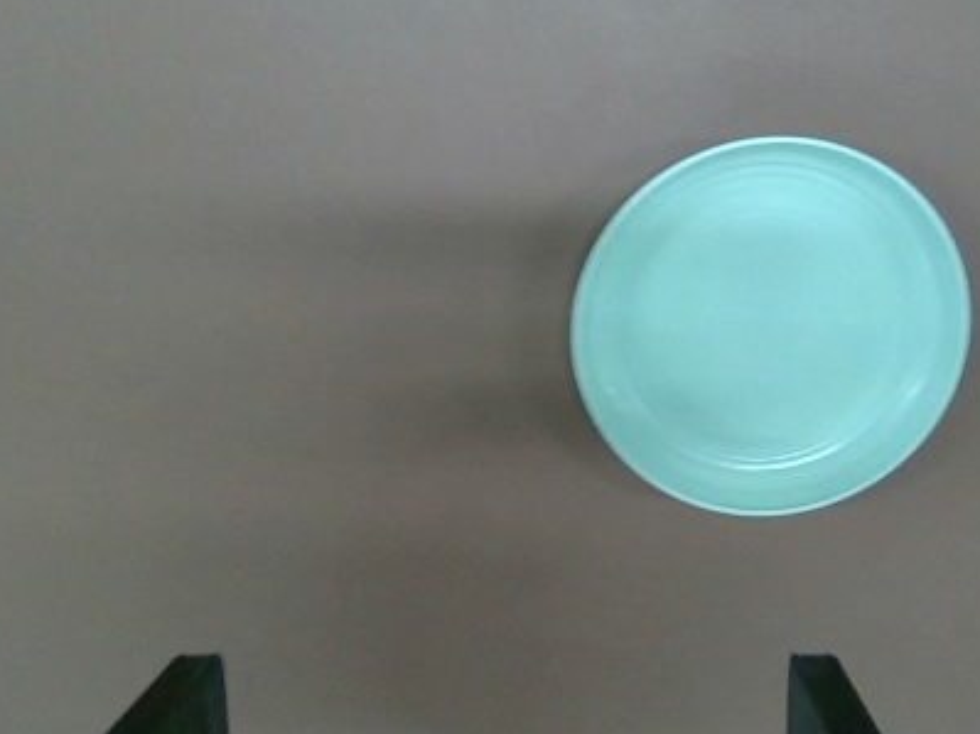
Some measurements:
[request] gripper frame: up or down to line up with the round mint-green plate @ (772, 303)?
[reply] Up
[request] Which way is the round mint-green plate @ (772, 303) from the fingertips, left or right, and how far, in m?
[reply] Right 0.114 m
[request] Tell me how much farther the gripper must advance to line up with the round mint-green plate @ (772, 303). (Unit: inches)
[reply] About 13.0 in
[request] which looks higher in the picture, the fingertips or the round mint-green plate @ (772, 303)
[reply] The round mint-green plate @ (772, 303)
